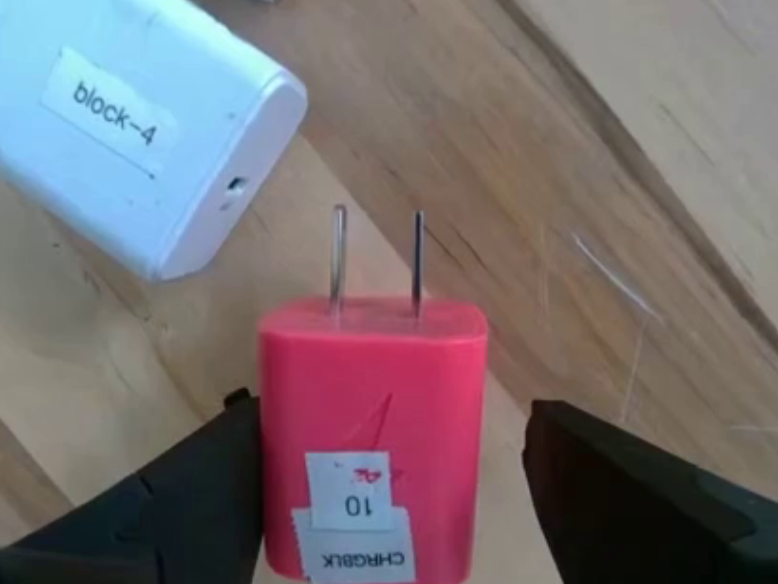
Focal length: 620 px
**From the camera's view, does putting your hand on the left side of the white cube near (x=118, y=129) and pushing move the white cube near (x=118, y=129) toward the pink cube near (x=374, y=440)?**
yes

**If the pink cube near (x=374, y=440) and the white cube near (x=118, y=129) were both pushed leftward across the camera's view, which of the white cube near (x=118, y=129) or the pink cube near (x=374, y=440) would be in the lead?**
the white cube

